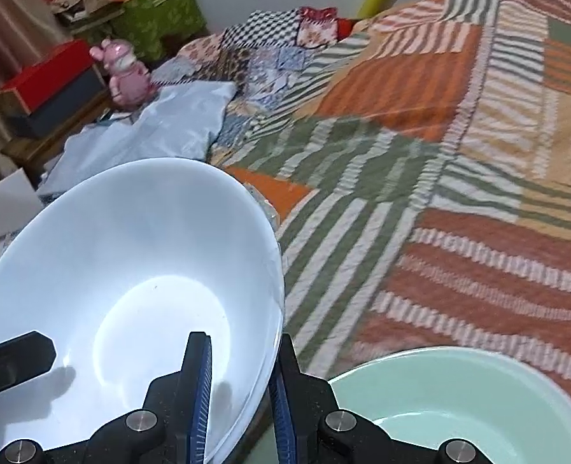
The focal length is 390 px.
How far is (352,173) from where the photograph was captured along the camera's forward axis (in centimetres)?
36.3

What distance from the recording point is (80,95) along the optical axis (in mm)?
977

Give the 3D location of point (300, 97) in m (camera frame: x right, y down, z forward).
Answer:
(0.027, -0.210, 0.593)

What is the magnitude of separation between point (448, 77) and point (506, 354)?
354 mm

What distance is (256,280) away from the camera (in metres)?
0.126

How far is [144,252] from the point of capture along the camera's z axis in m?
0.169

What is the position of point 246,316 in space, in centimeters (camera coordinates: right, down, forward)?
(-1.3, 2.9, 13.6)

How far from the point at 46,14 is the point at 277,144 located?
1.566 m

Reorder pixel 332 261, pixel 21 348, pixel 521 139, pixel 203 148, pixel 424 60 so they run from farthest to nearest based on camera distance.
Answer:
pixel 203 148, pixel 424 60, pixel 521 139, pixel 332 261, pixel 21 348

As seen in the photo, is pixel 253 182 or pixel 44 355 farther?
pixel 253 182

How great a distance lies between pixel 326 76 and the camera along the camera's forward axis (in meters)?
0.563

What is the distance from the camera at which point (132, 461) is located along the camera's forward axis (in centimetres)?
6.0

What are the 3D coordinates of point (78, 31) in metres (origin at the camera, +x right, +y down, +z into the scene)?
(-0.840, -0.870, 1.341)

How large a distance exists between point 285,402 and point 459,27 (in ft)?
1.985

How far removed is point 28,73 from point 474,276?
3.694 feet

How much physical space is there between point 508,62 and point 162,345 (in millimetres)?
525

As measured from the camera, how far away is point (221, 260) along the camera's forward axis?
15.0 centimetres

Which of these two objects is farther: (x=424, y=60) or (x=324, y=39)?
(x=324, y=39)

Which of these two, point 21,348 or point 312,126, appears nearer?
point 21,348

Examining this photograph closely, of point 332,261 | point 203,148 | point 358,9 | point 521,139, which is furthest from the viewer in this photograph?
point 358,9

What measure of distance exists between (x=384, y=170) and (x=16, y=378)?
0.328 meters

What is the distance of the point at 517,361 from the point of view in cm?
18.0

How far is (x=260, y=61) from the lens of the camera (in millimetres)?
957
